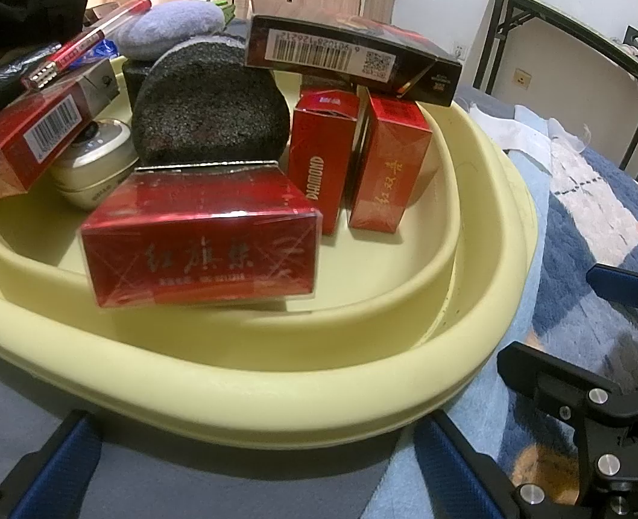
Query: What's the camera's distance to the pale yellow basin at [260, 394]? A rough figure will do.
Result: Approx. 7 cm
Query: distance from camera to the cream jar at [94, 159]? A rough figure will do.
Result: Approx. 13 cm
Query: Camera-to-black pack at [351, 60] range? A rough figure will do.
Result: Approx. 13 cm
